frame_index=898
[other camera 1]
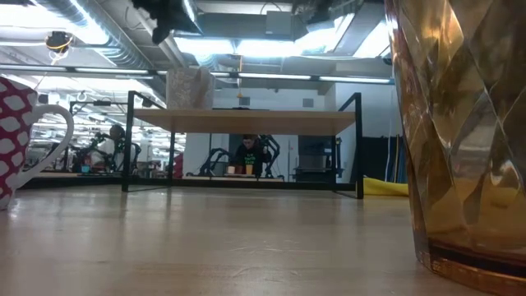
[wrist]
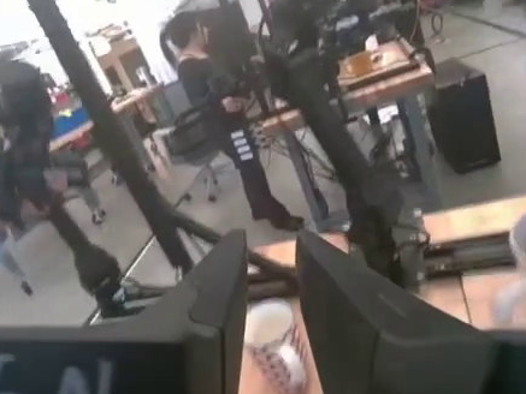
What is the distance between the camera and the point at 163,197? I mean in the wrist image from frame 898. 0.707 meters
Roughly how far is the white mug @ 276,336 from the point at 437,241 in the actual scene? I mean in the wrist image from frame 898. 0.356 meters
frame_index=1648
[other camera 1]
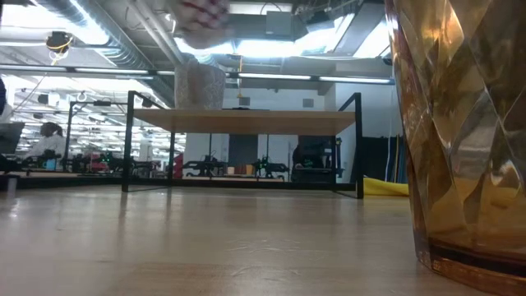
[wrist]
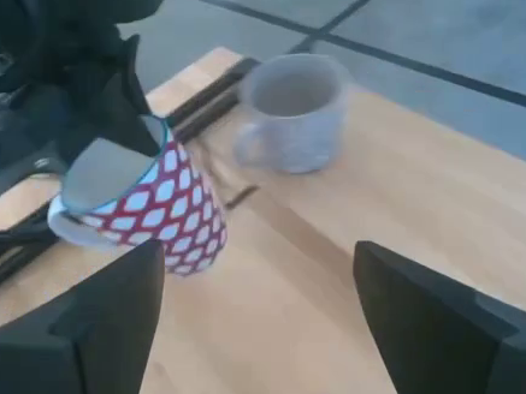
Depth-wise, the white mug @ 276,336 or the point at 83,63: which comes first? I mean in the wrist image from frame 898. The white mug @ 276,336
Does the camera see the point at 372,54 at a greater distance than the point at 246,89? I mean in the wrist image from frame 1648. Yes
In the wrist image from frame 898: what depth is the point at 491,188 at 2.142 meters
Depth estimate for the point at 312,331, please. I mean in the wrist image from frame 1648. 0.460 meters
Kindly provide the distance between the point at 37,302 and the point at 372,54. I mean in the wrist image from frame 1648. 1.996 meters
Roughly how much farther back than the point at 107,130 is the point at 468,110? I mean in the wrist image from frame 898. 1.764 meters
